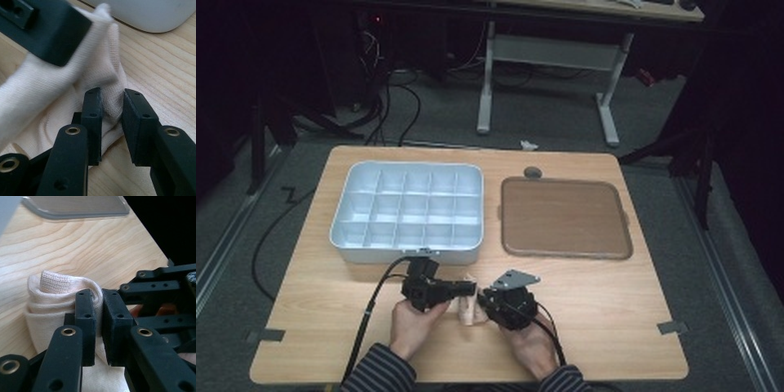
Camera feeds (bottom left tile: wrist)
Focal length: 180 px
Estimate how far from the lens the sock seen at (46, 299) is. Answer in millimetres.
Roughly 96 mm from the viewpoint.

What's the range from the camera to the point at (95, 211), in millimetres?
302 mm or so.

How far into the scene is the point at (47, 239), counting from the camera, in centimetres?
That's 19 cm.

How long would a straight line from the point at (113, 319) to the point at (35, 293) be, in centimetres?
Best guess: 5 cm.

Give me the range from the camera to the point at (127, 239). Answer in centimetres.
Roughly 35 cm from the viewpoint.

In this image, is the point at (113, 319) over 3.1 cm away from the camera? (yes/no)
yes

